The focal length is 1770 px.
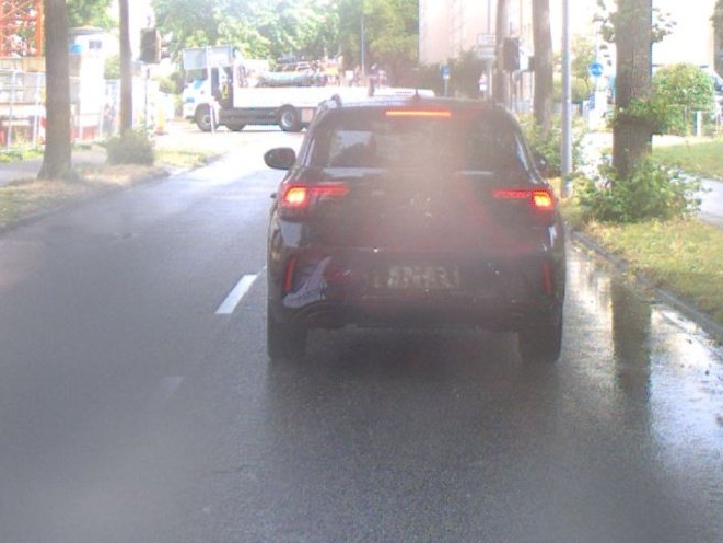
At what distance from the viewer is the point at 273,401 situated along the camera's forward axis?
9.81 m

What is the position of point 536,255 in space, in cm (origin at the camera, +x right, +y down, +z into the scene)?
(98, -9, 991)

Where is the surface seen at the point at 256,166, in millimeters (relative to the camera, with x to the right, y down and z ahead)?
(-581, -553, 9839)

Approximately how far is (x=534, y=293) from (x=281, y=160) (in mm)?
1577

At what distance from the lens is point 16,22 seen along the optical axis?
64.7 m

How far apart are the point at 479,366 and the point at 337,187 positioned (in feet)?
4.11

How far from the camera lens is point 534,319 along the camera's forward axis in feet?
32.3

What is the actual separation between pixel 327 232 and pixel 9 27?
189 feet

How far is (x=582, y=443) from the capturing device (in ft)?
26.4

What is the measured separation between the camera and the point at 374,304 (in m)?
9.75

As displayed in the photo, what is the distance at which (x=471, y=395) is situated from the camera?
972 centimetres

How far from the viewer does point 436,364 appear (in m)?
9.81

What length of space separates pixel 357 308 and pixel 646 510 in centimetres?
191

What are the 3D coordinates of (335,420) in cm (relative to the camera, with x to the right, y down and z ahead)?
(-14, 78, 983)

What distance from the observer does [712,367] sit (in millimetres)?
10114

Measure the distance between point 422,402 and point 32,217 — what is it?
48.9 ft

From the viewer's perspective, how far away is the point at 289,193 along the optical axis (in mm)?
9857
